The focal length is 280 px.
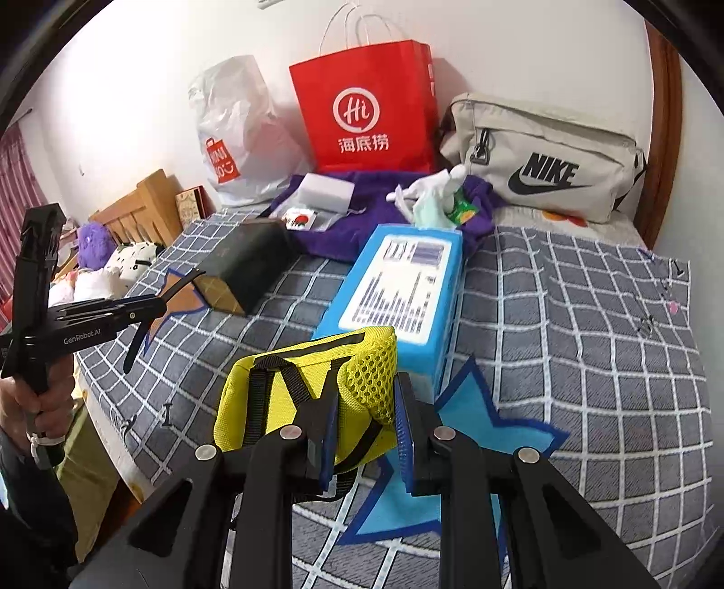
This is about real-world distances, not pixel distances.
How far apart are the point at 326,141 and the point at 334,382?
1.615 feet

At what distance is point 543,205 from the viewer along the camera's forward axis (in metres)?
0.361

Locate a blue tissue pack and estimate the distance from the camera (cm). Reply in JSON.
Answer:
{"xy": [403, 290], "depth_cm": 21.0}

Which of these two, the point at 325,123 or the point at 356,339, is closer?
the point at 356,339

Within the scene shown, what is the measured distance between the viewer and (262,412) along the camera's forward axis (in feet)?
0.429

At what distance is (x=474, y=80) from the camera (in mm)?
364

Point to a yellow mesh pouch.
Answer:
(312,388)

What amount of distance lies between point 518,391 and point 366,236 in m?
0.225

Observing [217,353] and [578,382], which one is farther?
[217,353]

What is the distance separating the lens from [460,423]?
0.184 meters

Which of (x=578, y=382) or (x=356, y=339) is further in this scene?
(x=578, y=382)

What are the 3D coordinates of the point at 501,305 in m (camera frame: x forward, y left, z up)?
(0.254, -0.132, 0.003)

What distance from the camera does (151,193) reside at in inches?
28.46

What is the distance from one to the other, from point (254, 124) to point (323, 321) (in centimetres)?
44.2

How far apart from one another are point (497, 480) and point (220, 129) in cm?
59.8

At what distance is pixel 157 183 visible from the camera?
0.732m

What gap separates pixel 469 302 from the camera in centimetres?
26.4

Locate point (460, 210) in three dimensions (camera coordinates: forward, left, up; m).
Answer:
(0.337, -0.122, 0.128)

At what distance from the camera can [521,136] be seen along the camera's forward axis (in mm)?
314
